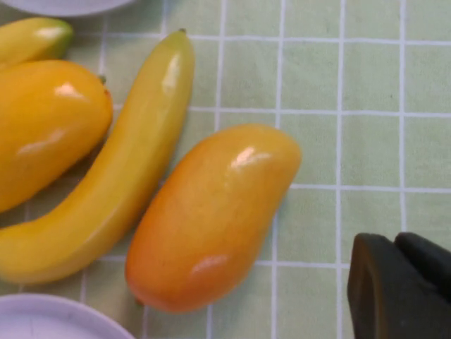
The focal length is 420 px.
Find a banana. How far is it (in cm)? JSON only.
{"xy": [43, 250], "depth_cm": 24.8}
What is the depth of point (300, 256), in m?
0.269
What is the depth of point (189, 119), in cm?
28.5
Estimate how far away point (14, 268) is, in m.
0.252
